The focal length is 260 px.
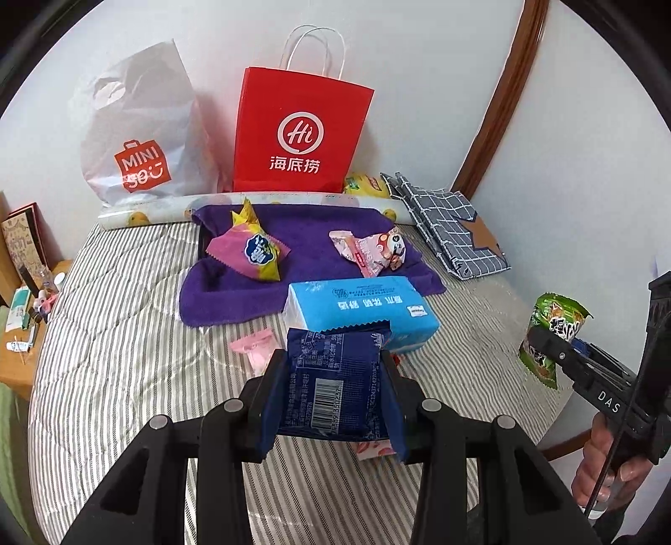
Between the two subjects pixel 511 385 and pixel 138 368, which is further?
pixel 511 385

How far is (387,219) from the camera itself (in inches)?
19.56

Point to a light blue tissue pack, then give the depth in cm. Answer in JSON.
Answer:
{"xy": [360, 308], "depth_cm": 25.8}

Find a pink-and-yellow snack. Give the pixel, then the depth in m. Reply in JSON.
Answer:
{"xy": [252, 251], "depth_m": 0.280}

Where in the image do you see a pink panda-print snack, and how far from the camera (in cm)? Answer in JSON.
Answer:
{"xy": [373, 251], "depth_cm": 37.7}

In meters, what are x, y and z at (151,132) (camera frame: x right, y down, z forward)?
(-0.270, -0.239, 0.260)

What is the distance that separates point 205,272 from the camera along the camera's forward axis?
279 mm

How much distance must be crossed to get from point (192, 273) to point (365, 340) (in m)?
0.230

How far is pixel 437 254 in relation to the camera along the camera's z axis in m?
0.495

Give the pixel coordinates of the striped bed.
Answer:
[105, 335]

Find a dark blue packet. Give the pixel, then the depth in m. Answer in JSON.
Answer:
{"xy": [336, 390], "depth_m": 0.103}

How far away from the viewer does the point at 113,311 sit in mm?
236

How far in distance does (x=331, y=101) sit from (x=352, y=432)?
0.478 metres

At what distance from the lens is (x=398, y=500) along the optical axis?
6.94 inches

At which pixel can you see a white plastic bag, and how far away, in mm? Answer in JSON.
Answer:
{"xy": [138, 134], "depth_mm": 250}

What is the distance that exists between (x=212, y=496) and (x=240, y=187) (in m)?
0.495

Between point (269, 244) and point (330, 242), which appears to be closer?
point (269, 244)

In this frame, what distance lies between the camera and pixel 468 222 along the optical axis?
60.2 cm

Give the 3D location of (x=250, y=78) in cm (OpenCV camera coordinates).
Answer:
(-13.0, -34.3, 29.3)

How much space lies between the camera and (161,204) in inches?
13.48

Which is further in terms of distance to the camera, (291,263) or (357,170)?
(357,170)

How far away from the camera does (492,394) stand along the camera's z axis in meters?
0.287

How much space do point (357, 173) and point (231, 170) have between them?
0.305 metres
